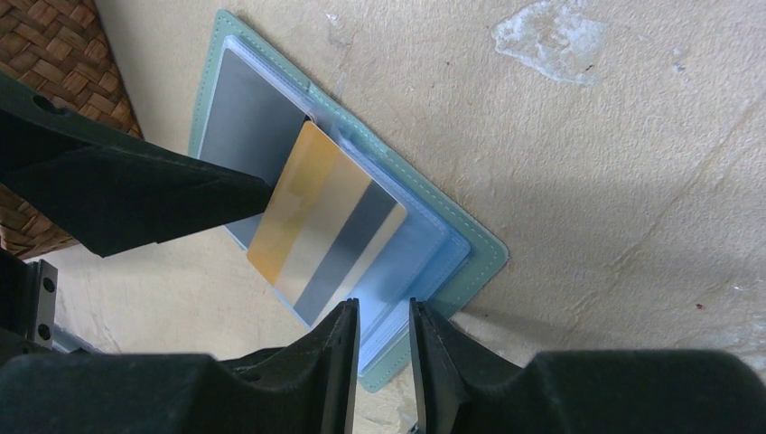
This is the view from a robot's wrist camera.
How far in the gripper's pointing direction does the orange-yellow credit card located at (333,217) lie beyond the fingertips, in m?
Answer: ~0.039 m.
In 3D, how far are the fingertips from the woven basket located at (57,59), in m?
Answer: ~0.226 m.
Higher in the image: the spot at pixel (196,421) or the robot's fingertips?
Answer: The robot's fingertips.
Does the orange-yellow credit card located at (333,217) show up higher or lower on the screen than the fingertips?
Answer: Higher.
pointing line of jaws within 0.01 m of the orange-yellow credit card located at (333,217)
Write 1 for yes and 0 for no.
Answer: 0
